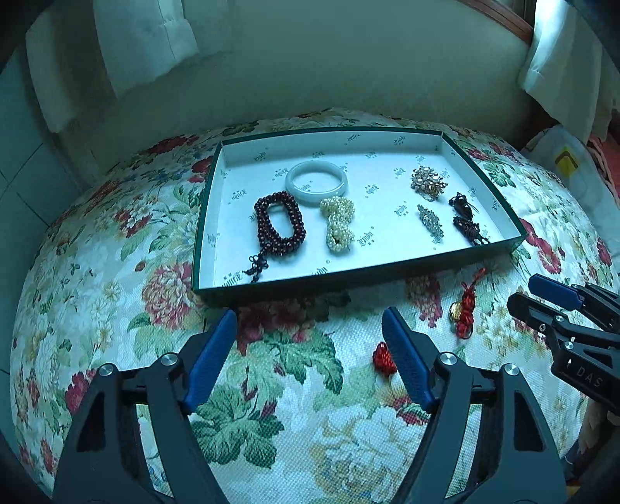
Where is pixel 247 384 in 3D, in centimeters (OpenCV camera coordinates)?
(-4.4, 9.6, 14.8)

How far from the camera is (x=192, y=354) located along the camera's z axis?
0.08 meters

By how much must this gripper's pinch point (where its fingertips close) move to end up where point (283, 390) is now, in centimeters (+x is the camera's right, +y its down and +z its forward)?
(-1.8, 6.3, 1.5)

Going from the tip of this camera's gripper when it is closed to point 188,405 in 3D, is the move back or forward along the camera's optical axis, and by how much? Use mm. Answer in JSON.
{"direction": "back", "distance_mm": 74}

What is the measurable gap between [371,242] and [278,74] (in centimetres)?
41.5

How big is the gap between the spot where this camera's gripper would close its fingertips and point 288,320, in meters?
0.05

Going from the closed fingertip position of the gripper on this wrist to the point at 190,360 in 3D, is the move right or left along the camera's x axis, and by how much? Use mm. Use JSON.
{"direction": "left", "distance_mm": 44}

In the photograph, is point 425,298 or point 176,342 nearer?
point 176,342

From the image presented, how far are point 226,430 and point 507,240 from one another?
0.29 m

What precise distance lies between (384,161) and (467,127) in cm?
48.5

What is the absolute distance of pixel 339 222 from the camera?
0.21 meters

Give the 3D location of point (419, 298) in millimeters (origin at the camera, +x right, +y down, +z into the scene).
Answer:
(94, 41, 186)

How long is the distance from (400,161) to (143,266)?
0.34 m

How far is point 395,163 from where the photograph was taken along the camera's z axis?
0.966ft

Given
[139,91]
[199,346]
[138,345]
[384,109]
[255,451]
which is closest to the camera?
[199,346]

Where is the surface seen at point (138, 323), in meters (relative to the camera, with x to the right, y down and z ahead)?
(-0.156, 0.067, 0.169)

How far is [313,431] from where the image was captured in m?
0.13

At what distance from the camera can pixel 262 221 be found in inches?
8.61

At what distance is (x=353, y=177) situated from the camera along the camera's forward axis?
0.27 m

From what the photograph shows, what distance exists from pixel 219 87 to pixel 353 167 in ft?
1.16

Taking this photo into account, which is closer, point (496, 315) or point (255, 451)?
point (255, 451)

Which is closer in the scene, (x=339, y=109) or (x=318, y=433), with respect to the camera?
(x=318, y=433)

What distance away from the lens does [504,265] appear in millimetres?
201

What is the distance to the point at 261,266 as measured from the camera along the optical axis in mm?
198

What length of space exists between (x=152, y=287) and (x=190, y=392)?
17.1cm

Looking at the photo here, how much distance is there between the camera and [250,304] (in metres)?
0.18

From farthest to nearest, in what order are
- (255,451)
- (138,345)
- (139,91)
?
(139,91), (138,345), (255,451)
